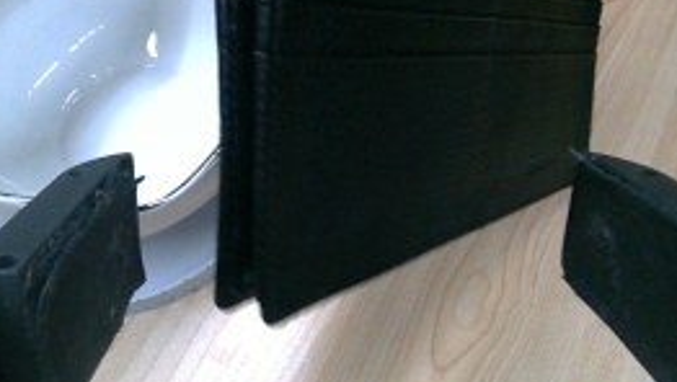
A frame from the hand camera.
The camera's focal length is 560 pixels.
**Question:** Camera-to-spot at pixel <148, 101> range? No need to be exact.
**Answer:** Roughly 26 centimetres.

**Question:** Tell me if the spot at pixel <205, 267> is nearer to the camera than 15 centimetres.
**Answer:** No.

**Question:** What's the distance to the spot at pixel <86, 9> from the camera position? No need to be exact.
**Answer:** Roughly 23 centimetres.

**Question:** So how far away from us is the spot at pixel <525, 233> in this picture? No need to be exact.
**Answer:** Roughly 25 centimetres.

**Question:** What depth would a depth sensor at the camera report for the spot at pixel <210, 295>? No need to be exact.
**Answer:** Roughly 24 centimetres.

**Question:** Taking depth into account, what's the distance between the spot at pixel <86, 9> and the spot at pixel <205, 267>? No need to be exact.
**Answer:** Roughly 12 centimetres.

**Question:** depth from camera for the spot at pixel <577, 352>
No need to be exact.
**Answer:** Roughly 23 centimetres.

